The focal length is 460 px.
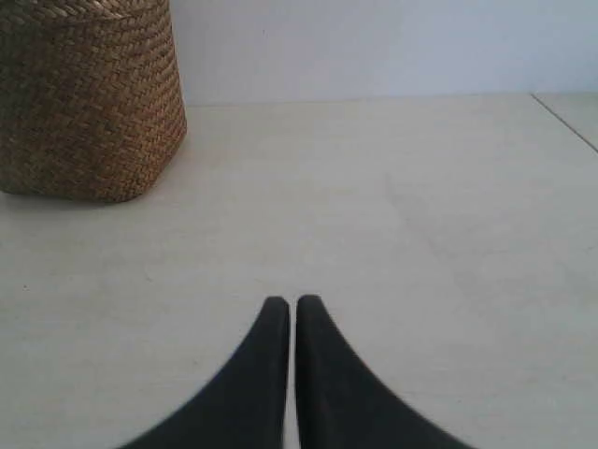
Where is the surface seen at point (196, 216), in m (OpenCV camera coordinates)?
(-0.100, 0.012, 0.455)

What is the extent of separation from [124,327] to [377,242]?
0.720 feet

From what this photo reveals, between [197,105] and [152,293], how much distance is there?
376mm

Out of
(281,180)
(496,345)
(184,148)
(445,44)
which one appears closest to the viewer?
(496,345)

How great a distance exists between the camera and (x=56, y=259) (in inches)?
16.04

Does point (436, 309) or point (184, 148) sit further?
point (184, 148)

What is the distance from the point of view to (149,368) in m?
0.315

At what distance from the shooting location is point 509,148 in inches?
21.68

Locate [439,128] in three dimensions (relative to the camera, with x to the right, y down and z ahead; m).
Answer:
(0.184, -0.099, 0.600)

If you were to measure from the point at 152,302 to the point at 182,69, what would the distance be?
0.389 m

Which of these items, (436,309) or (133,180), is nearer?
(436,309)

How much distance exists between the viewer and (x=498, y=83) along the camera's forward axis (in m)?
0.674

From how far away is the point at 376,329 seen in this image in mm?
335

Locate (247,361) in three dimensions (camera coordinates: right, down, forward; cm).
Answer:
(-0.9, 2.8, 8.3)

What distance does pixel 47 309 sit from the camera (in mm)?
361

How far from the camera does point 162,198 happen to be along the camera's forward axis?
483 millimetres

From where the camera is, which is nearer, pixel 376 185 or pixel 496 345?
pixel 496 345

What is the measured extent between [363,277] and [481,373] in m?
0.112

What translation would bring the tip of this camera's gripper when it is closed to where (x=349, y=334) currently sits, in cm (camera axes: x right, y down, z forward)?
(3.8, 6.1, 21.2)

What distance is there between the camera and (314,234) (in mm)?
427

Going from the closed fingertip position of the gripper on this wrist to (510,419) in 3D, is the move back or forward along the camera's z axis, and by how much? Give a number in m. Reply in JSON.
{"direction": "forward", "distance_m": 0.157}

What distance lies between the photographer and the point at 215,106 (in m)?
0.679

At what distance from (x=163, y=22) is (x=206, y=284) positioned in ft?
0.827

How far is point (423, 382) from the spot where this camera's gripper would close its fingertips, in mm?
214

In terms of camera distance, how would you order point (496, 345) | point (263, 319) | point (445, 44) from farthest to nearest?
point (445, 44)
point (496, 345)
point (263, 319)

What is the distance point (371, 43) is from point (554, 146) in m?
0.266

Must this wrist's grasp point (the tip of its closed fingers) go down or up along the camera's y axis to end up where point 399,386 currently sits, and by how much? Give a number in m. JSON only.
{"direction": "down", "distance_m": 0.085}
